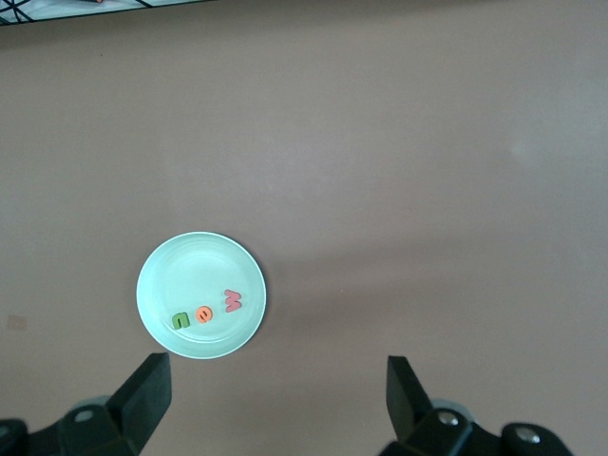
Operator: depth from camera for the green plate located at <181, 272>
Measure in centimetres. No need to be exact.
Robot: ~58 cm
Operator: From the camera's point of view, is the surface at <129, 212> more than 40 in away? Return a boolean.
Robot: False
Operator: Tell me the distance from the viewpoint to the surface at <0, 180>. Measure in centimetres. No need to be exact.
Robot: ~58 cm
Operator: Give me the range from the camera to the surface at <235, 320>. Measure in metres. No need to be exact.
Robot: ~0.58 m
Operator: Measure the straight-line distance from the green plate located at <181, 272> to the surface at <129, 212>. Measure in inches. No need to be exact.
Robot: ~5 in
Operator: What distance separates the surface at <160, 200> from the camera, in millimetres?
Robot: ~579 mm
